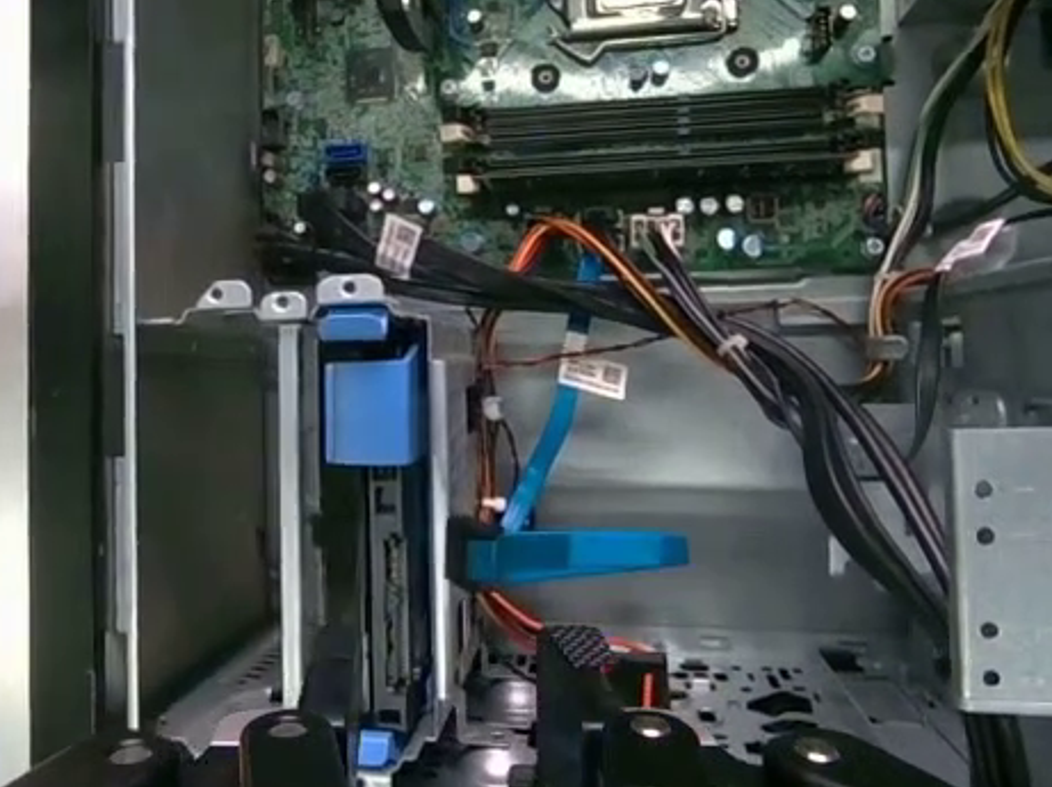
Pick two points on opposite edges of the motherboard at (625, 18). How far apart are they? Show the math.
Physical size: about 24.5 cm
Edge pixels: (265, 18), (879, 18)
Size in pixels = 879 - 265 = 614 px
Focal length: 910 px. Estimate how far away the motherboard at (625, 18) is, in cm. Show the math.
Distance = focal length * physical size / size in pixels = 910 * 24.5 / 614 = 36.3 cm
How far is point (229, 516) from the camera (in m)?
0.344
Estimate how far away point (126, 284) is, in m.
0.235
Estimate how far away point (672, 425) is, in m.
0.366
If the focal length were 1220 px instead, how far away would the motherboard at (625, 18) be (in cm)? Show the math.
Distance = focal length * physical size / size in pixels = 1220 * 24.5 / 614 = 48.7 cm
